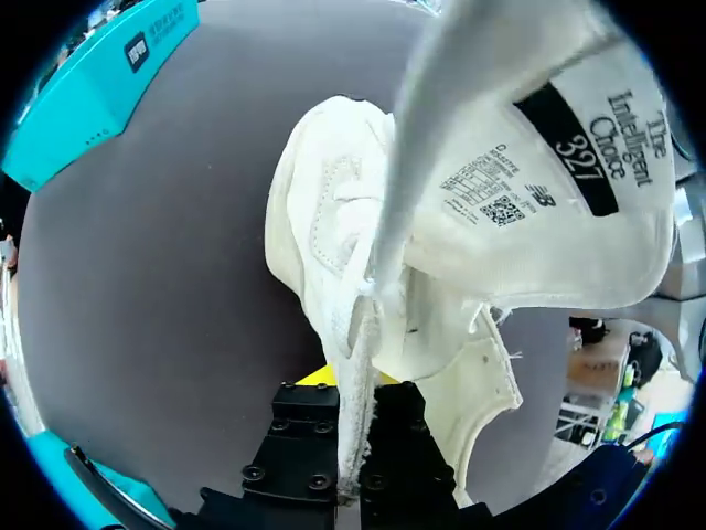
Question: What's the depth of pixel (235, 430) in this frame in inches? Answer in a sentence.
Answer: From the look of it, pixel (235, 430) is 5.6 in from the camera.

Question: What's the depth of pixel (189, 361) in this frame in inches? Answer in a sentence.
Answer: From the look of it, pixel (189, 361) is 5.6 in from the camera.

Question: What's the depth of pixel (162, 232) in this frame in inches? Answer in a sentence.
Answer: From the look of it, pixel (162, 232) is 5.9 in from the camera.

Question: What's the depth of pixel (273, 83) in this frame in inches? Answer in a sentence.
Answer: From the look of it, pixel (273, 83) is 7.6 in from the camera.

